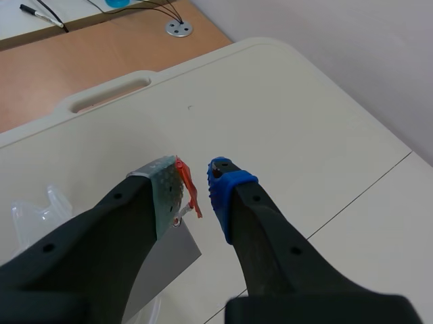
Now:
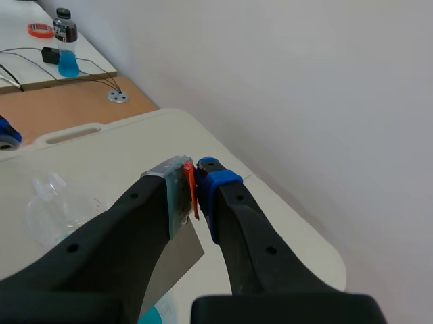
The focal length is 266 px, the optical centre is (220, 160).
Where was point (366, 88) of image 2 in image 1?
out of view
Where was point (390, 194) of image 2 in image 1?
out of view
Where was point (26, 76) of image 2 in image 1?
[70, 12]
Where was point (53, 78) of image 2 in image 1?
[100, 11]
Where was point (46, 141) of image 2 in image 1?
[71, 108]
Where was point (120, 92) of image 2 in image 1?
[182, 23]
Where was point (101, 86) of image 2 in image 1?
[158, 15]
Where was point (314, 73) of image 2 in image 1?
out of view
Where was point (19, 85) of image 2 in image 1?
[61, 24]
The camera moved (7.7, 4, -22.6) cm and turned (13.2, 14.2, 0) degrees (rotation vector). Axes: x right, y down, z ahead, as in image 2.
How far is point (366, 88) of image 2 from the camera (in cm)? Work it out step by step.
Match in image 1: out of view, so can't triangulate
Depth ≈ 50.9 cm
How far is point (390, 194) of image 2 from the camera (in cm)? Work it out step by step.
Match in image 1: out of view, so can't triangulate
Depth ≈ 54.8 cm
